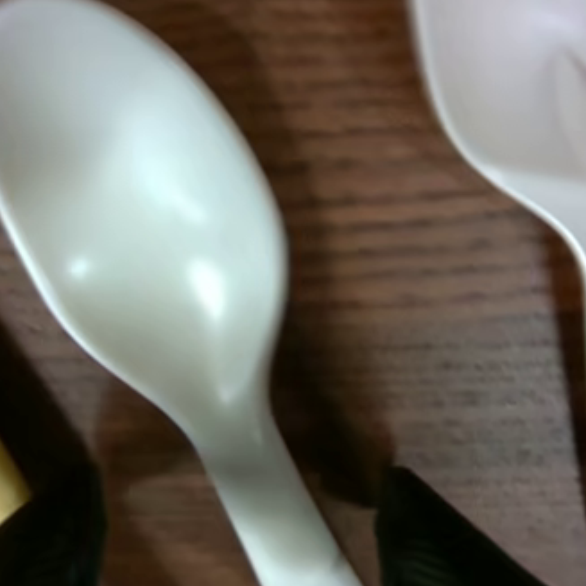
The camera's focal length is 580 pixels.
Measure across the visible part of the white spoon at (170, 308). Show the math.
Physical size ≈ 3.3 cm
Edge pixels: (88, 352), (286, 248)
Size in the image = √((286 − 88)² + (352 − 248)²) = 224 px
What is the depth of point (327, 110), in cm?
7.5
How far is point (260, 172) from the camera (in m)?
0.077
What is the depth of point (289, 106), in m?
0.075
